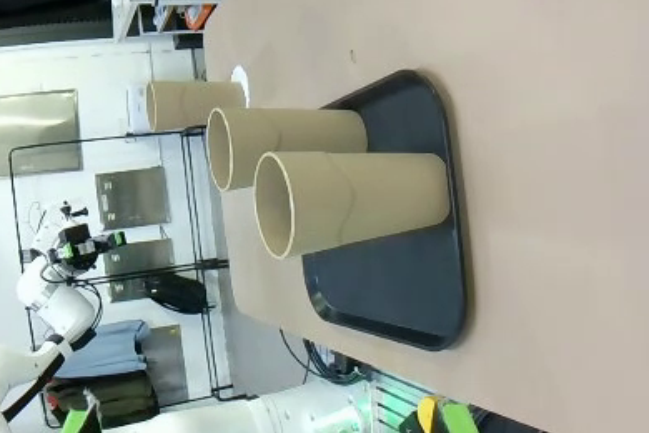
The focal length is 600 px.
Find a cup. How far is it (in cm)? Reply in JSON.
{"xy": [320, 202], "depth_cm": 45.1}
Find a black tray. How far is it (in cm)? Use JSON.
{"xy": [393, 287], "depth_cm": 62.5}
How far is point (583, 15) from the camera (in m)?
0.338
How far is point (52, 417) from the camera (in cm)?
397.7
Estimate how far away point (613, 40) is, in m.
0.319
